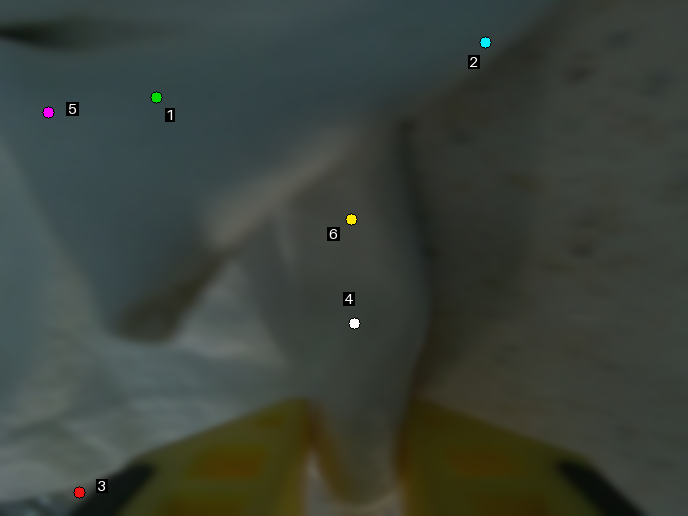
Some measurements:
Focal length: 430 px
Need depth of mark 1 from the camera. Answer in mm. 78mm
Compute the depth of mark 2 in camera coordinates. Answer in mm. 61mm
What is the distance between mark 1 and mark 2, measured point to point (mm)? 57mm
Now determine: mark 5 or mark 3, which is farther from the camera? Mark 3
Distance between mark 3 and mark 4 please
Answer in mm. 152mm
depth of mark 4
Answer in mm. 82mm
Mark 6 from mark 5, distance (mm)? 66mm
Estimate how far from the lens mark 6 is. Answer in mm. 77mm
